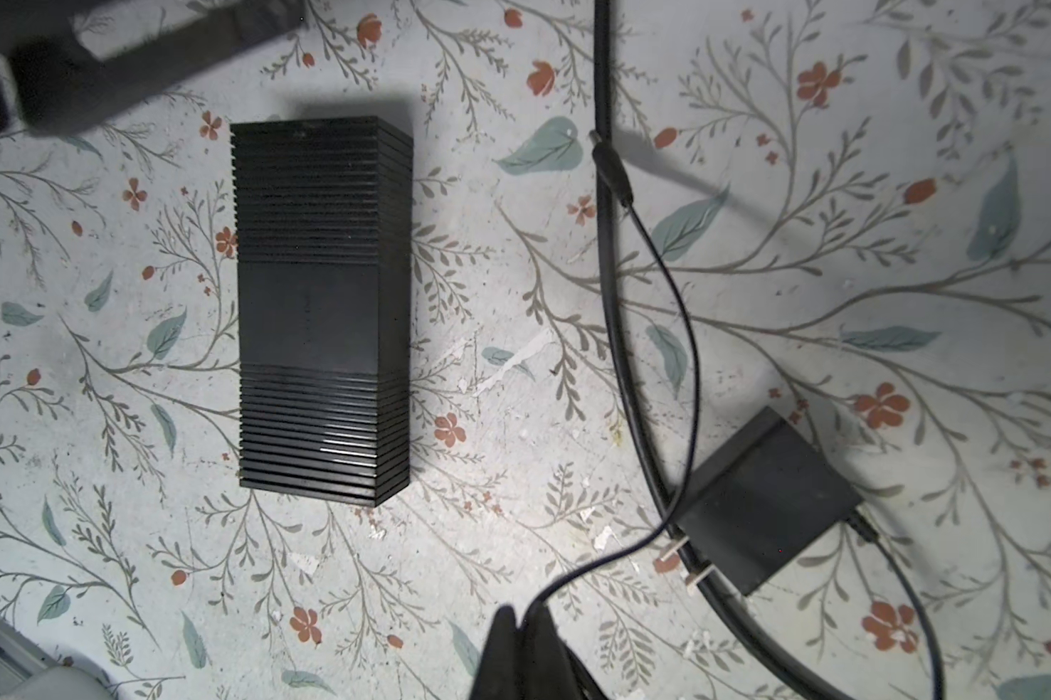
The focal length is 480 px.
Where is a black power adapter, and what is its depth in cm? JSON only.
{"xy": [770, 496], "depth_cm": 15.4}
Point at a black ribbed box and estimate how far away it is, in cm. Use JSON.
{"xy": [324, 176], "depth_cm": 18.2}
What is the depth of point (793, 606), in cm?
18.1
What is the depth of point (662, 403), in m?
0.185
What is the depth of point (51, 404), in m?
0.263
